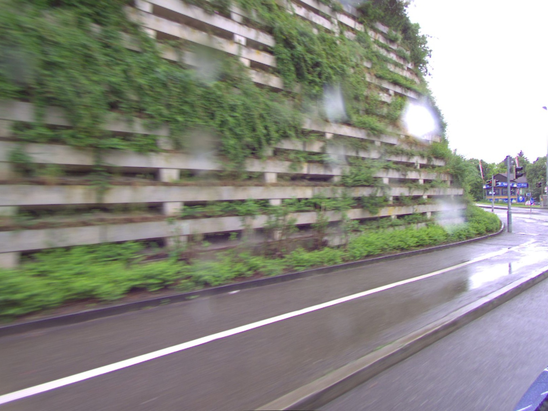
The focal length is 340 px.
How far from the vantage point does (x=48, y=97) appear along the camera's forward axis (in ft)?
16.9

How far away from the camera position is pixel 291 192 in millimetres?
7970

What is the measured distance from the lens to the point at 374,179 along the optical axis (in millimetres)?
10702

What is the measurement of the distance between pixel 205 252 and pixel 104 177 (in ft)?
6.65

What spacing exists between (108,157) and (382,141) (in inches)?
331

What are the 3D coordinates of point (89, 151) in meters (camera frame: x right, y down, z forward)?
(-2.89, -0.81, 5.41)

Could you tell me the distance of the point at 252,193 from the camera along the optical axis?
7.26 m

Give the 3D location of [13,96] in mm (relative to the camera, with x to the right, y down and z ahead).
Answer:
(-3658, -1481, 4857)

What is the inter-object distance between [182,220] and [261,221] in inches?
66.9

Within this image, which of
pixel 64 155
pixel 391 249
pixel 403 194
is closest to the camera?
pixel 64 155

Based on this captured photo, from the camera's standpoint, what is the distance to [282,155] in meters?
7.91

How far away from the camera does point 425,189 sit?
12084 mm

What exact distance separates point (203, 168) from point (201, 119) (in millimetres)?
931

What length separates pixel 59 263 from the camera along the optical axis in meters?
4.78

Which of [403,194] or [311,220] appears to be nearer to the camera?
[311,220]

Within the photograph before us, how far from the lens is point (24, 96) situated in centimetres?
503

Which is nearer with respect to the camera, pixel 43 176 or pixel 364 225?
pixel 43 176

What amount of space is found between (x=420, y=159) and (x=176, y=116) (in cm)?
964

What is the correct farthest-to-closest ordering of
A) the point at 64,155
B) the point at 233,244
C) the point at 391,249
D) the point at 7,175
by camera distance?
the point at 391,249 → the point at 233,244 → the point at 64,155 → the point at 7,175

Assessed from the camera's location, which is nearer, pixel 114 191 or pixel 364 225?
pixel 114 191

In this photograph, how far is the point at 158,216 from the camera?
5890 millimetres

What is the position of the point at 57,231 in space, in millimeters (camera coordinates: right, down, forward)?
(-3054, 346, 4883)

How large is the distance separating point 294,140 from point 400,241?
3.92m
